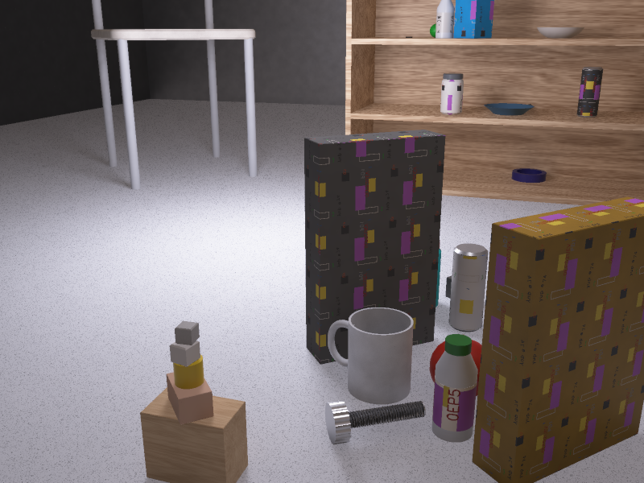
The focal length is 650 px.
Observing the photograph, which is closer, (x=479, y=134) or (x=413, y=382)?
(x=413, y=382)

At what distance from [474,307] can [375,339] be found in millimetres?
272

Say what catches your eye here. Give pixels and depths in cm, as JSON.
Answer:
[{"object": "can", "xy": [468, 286], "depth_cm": 100.2}, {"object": "cube", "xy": [187, 332], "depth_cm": 64.3}, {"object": "box", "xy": [371, 230], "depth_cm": 89.7}, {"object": "block", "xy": [195, 443], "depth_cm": 66.0}]

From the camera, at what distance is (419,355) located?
0.956 meters

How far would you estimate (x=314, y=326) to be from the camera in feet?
3.062

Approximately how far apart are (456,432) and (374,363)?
5.09 inches

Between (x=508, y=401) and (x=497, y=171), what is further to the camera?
(x=497, y=171)

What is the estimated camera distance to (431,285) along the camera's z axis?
0.965m

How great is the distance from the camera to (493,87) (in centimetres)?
201.5

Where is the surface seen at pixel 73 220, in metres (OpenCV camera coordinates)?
(-0.630, -0.054, 1.638)

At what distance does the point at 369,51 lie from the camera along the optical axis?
2023 mm

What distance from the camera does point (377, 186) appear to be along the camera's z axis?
881 millimetres

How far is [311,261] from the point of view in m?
0.909

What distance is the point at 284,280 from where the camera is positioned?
124.2cm

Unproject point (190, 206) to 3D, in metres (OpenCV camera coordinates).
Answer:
(-0.359, -0.096, 1.762)

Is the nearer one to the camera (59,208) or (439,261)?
(439,261)

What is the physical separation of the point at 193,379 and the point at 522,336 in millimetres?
329

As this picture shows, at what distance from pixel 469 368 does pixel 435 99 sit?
1490mm
